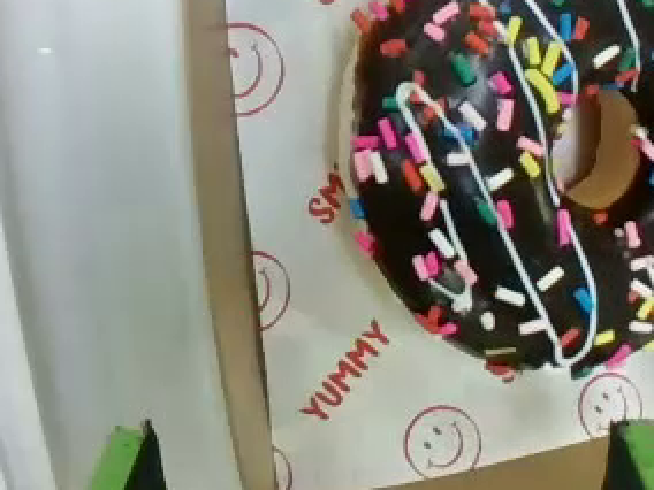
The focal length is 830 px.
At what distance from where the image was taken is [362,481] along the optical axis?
0.181m

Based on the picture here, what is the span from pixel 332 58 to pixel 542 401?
0.094 meters

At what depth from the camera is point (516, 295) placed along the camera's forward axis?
0.143 m

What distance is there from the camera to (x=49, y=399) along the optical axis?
0.160m

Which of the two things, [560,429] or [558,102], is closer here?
[558,102]

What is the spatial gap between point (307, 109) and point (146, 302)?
0.164 ft

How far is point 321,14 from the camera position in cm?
15.5

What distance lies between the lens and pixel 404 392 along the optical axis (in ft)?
0.597

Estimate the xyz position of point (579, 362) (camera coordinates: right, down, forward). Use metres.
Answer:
(0.049, 0.023, 0.155)

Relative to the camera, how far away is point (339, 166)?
0.502 ft

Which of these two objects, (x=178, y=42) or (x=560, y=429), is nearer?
(x=178, y=42)

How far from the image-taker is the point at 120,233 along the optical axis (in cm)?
15.8

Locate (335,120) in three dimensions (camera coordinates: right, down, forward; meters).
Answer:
(0.002, -0.024, 0.161)

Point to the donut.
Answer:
[563,134]

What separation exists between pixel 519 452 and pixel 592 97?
0.277 feet

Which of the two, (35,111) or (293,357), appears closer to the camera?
(35,111)

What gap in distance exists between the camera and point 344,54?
0.518 feet

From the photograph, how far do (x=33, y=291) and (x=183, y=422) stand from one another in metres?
0.043
